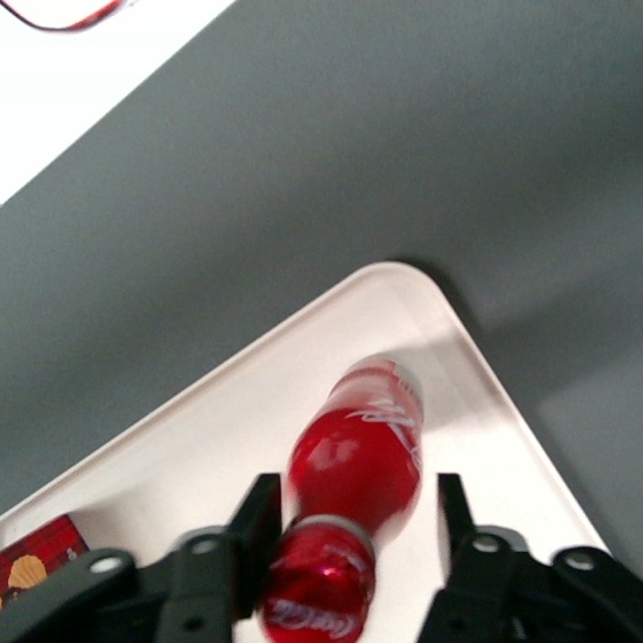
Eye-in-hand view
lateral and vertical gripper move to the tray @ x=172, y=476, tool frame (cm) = left by 13, then down by 6
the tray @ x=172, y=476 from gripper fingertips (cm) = 21
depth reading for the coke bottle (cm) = 15
